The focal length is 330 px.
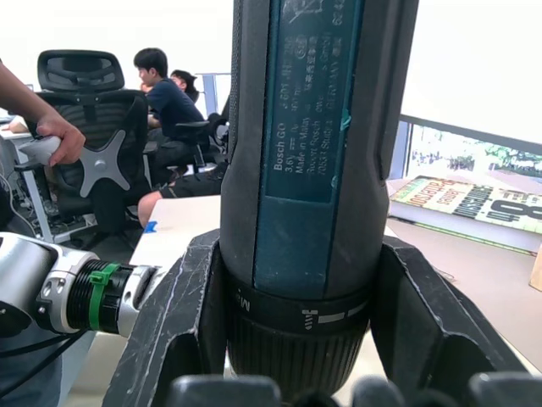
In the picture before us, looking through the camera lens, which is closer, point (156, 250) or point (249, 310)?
point (249, 310)

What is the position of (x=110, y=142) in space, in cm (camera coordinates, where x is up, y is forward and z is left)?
(22.9, 127.9, 62.4)

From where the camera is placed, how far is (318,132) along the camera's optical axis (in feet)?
0.198

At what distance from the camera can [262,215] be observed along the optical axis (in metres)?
0.065

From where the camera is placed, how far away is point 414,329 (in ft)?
0.205

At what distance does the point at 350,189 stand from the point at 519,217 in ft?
1.737

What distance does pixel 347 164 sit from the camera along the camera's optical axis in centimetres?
6.1

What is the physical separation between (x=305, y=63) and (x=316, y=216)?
0.028 meters

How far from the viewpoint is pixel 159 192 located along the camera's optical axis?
1.239 m

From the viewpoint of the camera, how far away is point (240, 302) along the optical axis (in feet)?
0.239

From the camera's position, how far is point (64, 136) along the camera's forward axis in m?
0.565

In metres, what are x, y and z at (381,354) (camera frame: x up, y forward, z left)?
(-0.035, 0.077, -0.025)

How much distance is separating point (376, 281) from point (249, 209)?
3.5 centimetres

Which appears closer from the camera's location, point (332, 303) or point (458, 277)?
point (332, 303)

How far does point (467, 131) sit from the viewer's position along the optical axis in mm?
1070

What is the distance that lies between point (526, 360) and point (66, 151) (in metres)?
0.671

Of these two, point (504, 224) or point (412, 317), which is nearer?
point (412, 317)

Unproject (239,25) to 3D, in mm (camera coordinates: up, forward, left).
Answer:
(33, 63, 6)

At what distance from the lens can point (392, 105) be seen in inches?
2.49

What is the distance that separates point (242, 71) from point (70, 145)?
613mm

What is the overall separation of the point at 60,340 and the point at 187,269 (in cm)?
28.9
